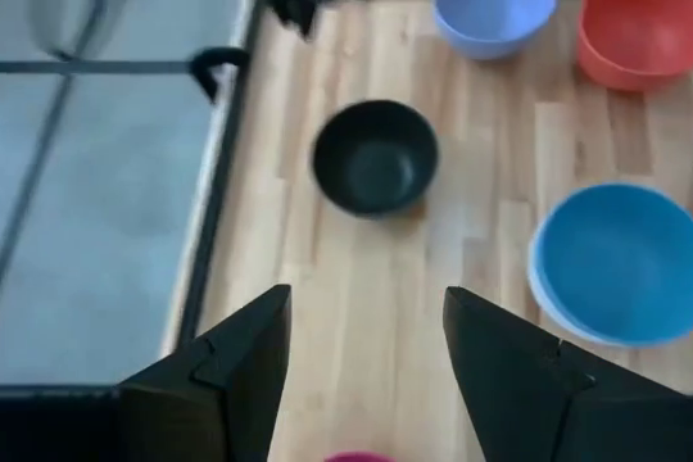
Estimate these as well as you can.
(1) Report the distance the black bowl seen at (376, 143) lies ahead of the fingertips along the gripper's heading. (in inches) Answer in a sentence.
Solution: Along the gripper's pointing direction, the black bowl seen at (376, 143) lies ahead of the fingertips by 17.3 inches.
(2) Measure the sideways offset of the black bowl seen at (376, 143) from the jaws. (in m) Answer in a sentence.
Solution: The lateral offset of the black bowl seen at (376, 143) from the gripper fingertips is 0.037 metres right.
